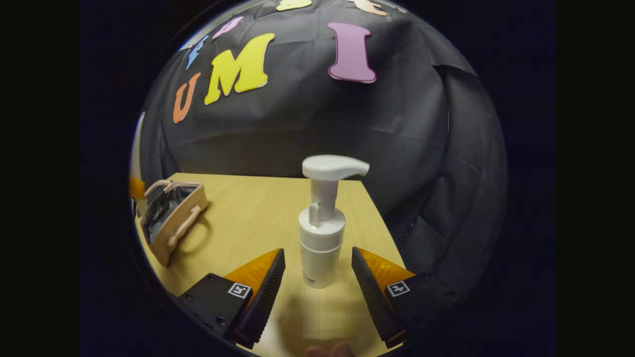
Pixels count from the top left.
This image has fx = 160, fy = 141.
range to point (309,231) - 137 millimeters
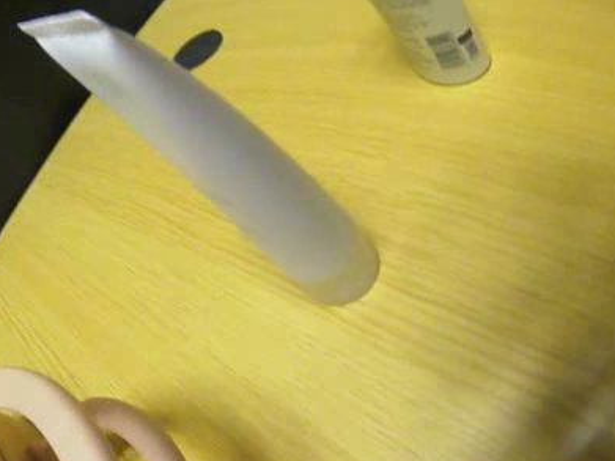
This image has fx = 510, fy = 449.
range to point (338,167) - 276 millimeters
